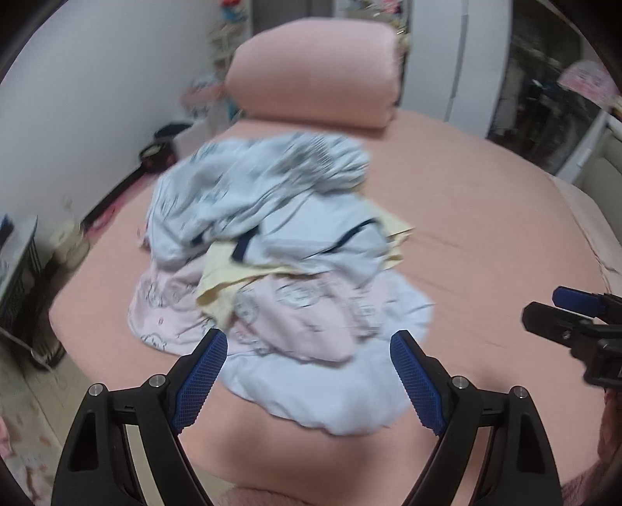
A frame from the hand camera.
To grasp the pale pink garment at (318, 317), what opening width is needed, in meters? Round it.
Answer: 0.09
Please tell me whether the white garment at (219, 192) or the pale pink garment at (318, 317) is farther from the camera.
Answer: white garment
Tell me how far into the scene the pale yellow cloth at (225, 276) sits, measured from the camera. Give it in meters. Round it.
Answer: 0.25
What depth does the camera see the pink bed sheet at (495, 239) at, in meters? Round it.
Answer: 0.39
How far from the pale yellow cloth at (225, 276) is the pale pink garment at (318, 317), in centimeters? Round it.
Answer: 11
